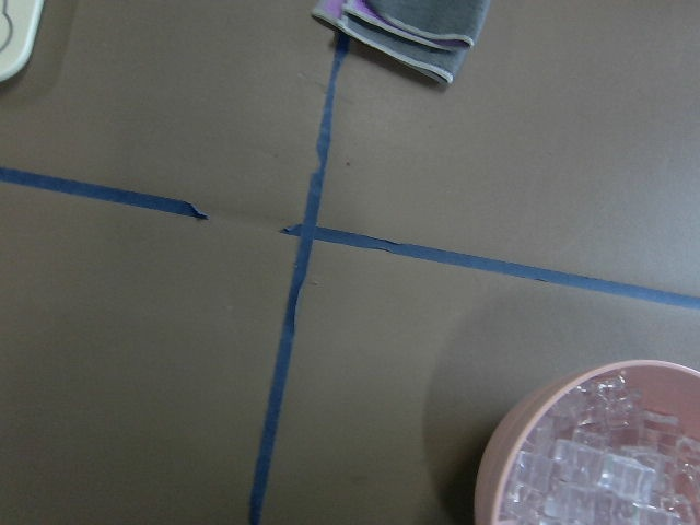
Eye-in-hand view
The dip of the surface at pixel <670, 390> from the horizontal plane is 76 degrees.
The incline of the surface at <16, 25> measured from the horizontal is 8 degrees.
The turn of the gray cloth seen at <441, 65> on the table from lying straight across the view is 10 degrees.
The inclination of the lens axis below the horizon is 79 degrees.
